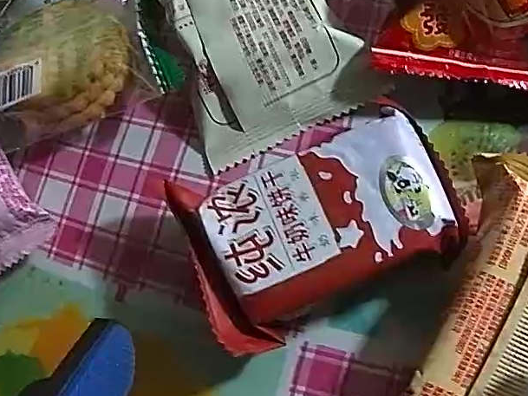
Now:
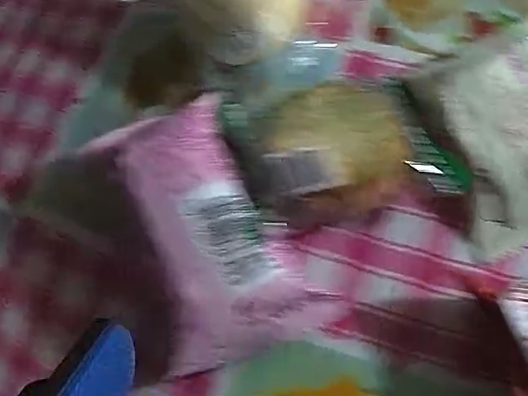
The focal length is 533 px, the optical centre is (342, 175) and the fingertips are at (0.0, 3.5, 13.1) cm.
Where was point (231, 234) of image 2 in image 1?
out of view
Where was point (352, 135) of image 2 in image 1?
[65, 45]
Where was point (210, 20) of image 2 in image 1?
out of view
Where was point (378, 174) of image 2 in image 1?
[88, 82]
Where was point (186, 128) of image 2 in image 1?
out of view
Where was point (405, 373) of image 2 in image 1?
[126, 301]
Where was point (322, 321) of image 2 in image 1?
[39, 243]
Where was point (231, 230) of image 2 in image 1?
out of view
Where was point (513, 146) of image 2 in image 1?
[241, 36]
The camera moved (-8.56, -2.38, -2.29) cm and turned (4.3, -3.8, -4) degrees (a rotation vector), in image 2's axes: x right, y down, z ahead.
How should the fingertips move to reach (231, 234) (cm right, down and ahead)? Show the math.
Same point in image 1: out of view, so can't triangulate
Depth ≈ 17.7 cm
Right of the camera = (x − centre x) × depth / focal length = (231 − 342) × 17.7 / 533 = -3.7 cm
Down from the camera = (y − centre y) × depth / focal length = (234 − 175) × 17.7 / 533 = 2.0 cm
Offset = (right, down, depth) − fingertips = (-3.7, 2.0, 17.7) − (0.0, 3.5, 13.1) = (-3.7, -1.5, 4.6) cm
Would closing now pinch that exact spot? no
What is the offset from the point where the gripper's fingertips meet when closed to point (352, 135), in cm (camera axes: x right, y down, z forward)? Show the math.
Same point in image 1: (65, 45)
Lens distortion: too large to triangulate
Depth ≈ 19.3 cm
Right of the camera = (x − centre x) × depth / focal length = (352 − 342) × 19.3 / 533 = 0.4 cm
Down from the camera = (y − centre y) × depth / focal length = (135 − 175) × 19.3 / 533 = -1.4 cm
Offset = (right, down, depth) − fingertips = (0.4, -1.4, 19.3) − (0.0, 3.5, 13.1) = (0.4, -4.9, 6.2) cm
Would closing now pinch that exact spot? no
